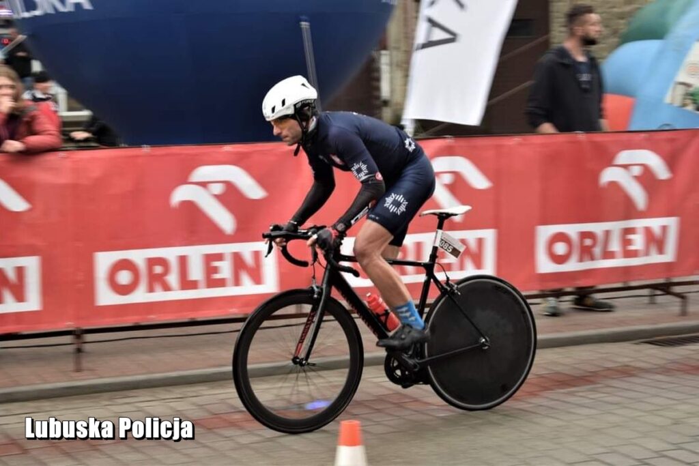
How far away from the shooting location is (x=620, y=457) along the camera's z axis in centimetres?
1008

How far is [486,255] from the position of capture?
1630cm

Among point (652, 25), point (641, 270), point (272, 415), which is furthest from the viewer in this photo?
point (652, 25)

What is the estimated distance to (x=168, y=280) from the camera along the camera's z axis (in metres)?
14.6

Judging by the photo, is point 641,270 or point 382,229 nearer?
point 382,229

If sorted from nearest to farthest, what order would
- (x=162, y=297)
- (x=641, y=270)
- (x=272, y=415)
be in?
(x=272, y=415)
(x=162, y=297)
(x=641, y=270)

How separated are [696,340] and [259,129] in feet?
13.9

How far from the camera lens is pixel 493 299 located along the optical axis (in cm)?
1209

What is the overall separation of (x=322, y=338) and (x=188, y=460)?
3.88 feet

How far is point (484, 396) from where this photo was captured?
12.0 meters

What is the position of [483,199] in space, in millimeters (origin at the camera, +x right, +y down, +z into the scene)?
(1083, -270, 16219)

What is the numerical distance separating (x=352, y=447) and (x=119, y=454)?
7.85ft

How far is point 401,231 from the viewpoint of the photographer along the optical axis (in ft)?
38.7

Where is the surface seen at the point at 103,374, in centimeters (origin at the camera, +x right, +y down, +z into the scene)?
(-169, 98, 1383)

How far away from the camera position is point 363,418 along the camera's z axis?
11.8 metres

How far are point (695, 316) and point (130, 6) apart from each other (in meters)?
5.52

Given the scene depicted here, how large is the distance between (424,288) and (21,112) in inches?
179

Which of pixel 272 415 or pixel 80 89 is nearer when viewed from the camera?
pixel 272 415

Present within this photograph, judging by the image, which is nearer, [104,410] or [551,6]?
[104,410]

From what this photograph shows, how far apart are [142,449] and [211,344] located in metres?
5.05

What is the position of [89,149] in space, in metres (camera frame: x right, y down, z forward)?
(-1.88, -0.61, 14.48)

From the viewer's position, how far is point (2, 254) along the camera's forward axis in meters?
13.9

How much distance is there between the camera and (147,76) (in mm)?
16547
